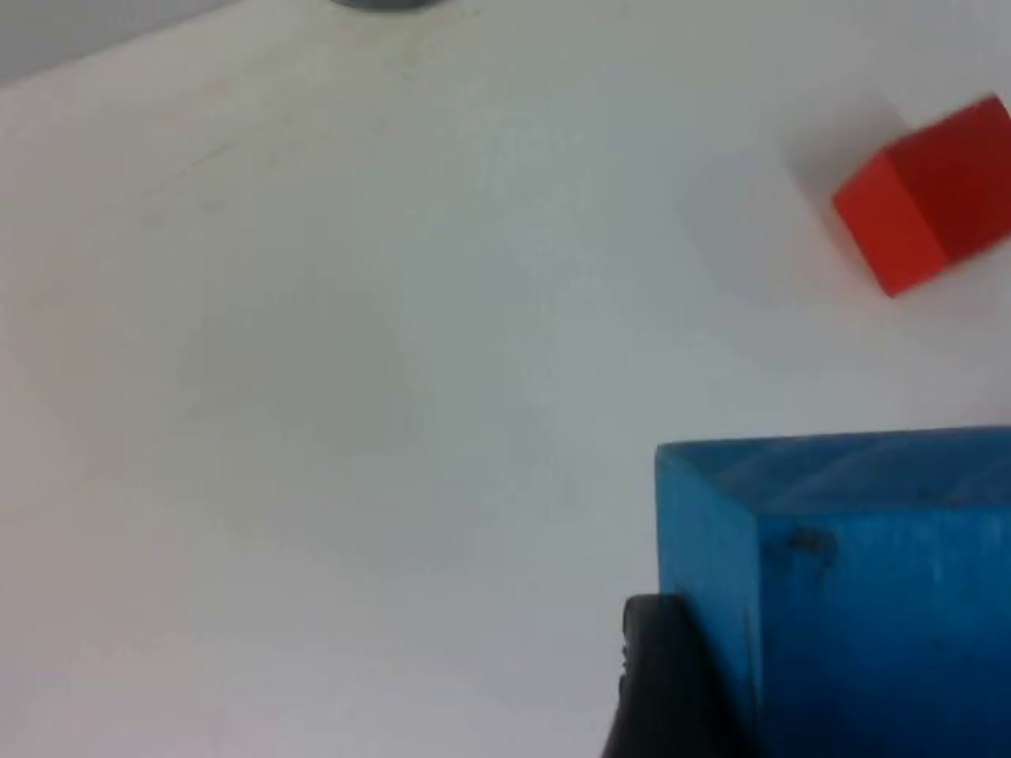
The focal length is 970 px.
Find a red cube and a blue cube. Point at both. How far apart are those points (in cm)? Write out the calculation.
Red cube: pixel (928, 204), depth ≈ 33.0 cm
Blue cube: pixel (841, 564), depth ≈ 8.9 cm
Gap across the image ≈ 13.6 cm
Depth gap = 33.0 - 8.9 = 24.1 cm
Total distance = sqrt(gap across the image^2 + depth gap^2) = sqrt(13.6^2 + 24.1^2) = 27.7 cm
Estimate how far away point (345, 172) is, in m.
0.375
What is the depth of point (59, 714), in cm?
34.0
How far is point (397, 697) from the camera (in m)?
0.345
